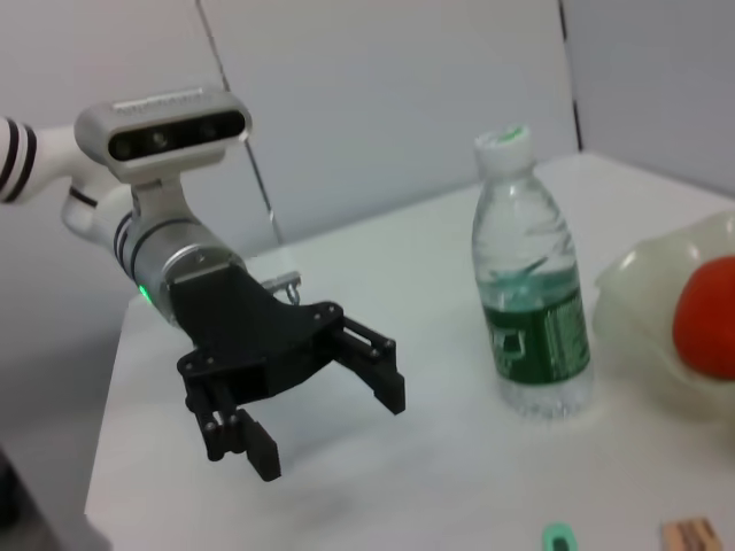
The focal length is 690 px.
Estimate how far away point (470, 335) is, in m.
0.548
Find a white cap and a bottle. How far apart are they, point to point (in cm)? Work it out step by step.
White cap: at (503, 154), depth: about 37.4 cm
Bottle: at (526, 276), depth: about 39.1 cm
Gap across the image: about 6.7 cm
Depth gap = 39.1 - 37.4 = 1.7 cm
Distance = sqrt(gap across the image^2 + depth gap^2) = sqrt(6.7^2 + 1.7^2) = 6.9 cm
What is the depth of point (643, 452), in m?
0.389
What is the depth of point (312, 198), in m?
0.857
